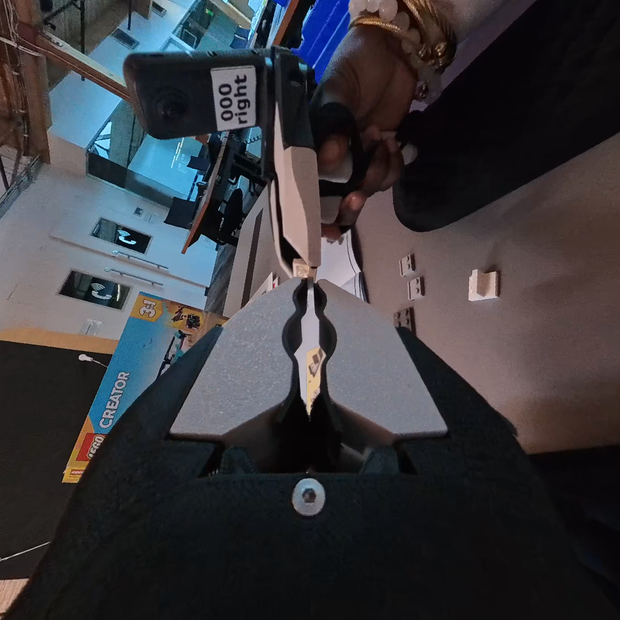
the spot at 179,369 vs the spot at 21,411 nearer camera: the spot at 179,369
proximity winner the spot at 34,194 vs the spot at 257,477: the spot at 257,477
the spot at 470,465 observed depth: 0.058 m
